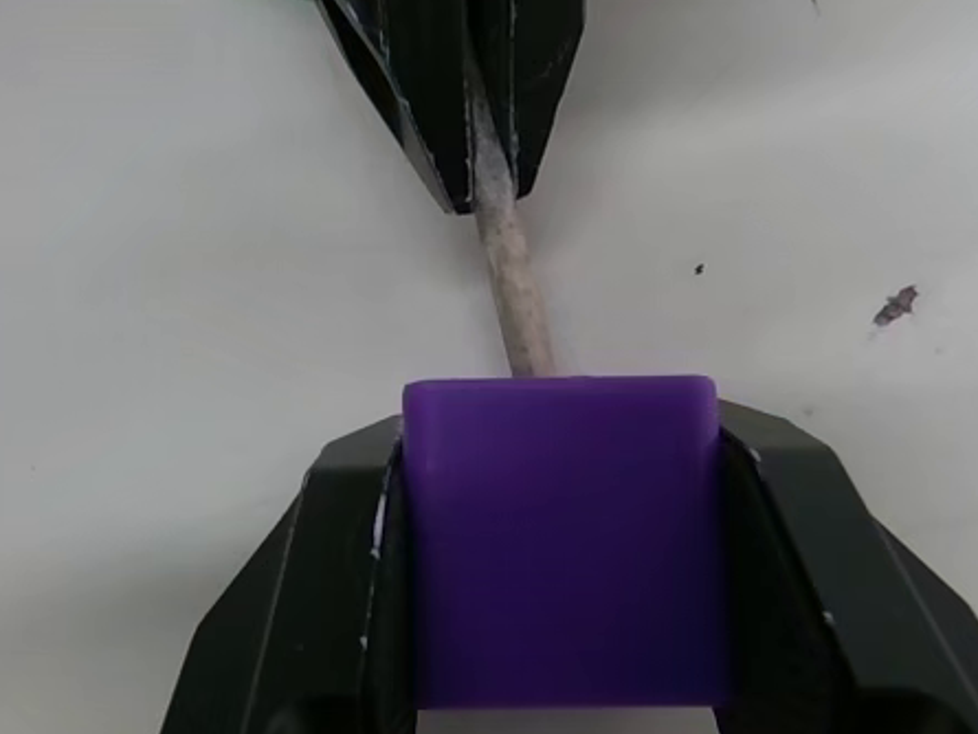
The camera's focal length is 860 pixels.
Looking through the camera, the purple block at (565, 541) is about 7.6cm away.
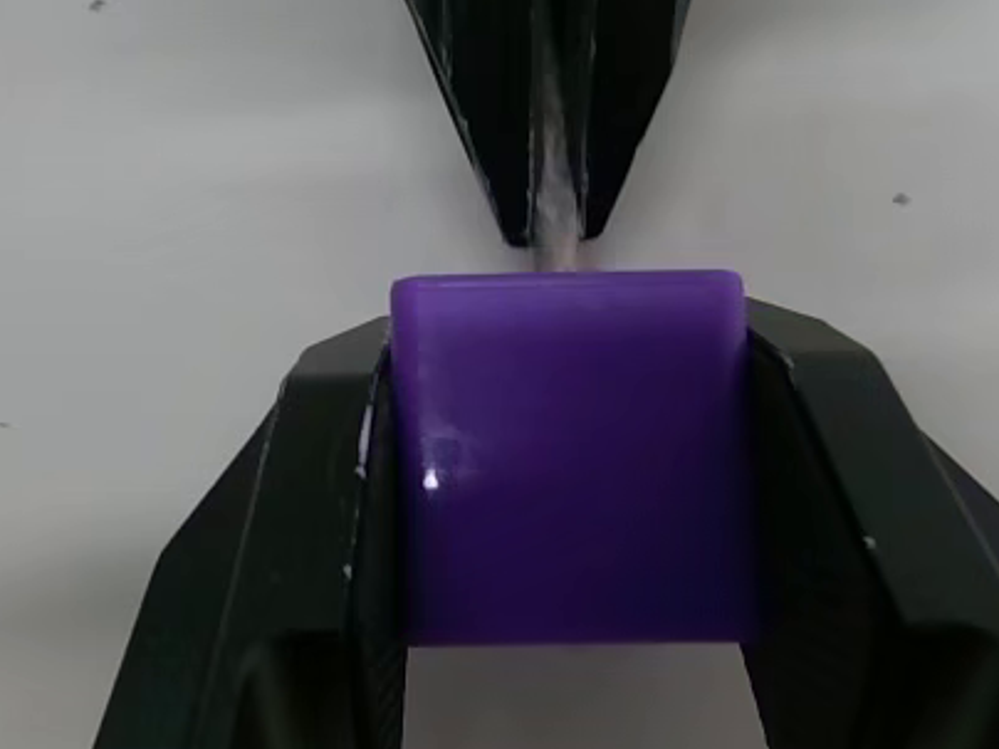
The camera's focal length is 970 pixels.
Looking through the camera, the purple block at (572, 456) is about 7.7cm away.
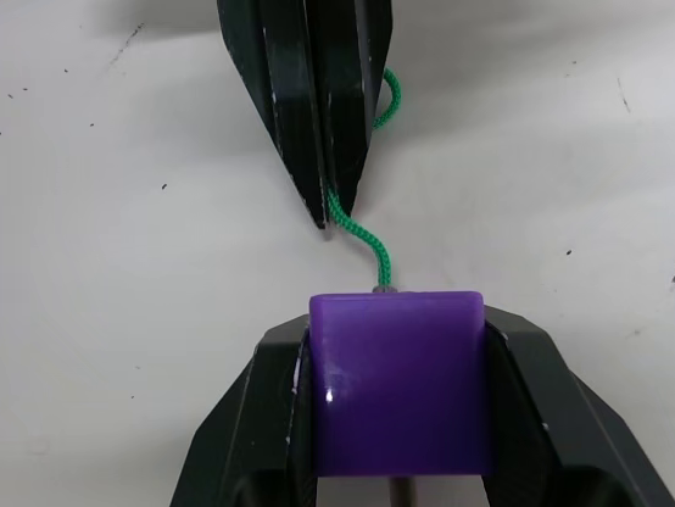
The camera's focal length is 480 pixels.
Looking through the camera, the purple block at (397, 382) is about 7.7cm away.
